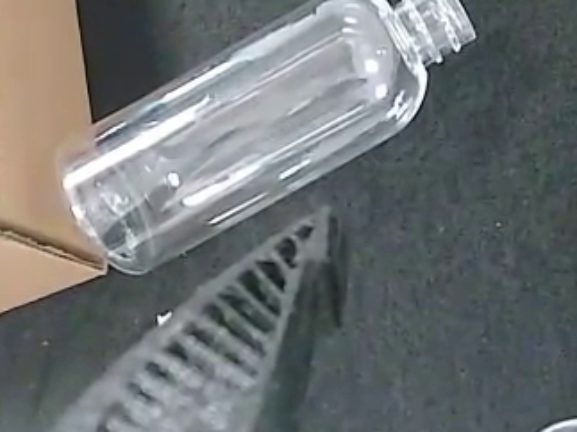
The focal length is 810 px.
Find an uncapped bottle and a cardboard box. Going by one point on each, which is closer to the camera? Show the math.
Uncapped bottle: pixel (258, 127), depth ≈ 20.3 cm
Cardboard box: pixel (18, 11), depth ≈ 23.2 cm
Compare the depths: 20.3 < 23.2
Answer: uncapped bottle
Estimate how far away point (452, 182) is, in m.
0.221
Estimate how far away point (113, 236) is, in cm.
19.9
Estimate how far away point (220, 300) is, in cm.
11.2
